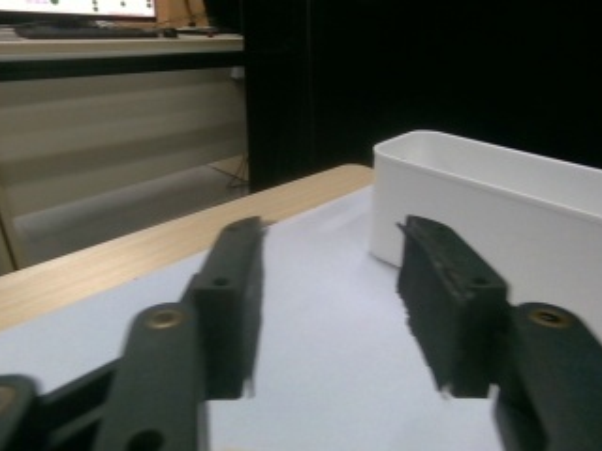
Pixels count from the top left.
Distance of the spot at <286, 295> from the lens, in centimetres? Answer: about 29.9 centimetres
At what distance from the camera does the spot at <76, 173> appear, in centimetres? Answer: about 132.2 centimetres
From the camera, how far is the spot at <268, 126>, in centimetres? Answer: about 133.3 centimetres
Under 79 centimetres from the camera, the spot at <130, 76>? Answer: no
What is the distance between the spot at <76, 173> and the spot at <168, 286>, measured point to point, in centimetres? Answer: about 122.6 centimetres
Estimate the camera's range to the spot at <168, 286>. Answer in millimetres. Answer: about 298 millimetres
